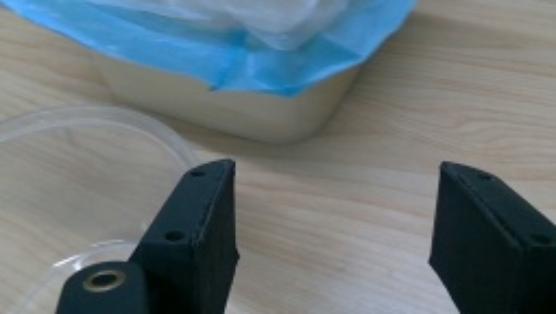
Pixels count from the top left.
How far is it from the surface at (498, 269) over to the lined bin located at (195, 3) (cm)?

12.2 cm

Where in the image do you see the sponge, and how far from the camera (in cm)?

not in view

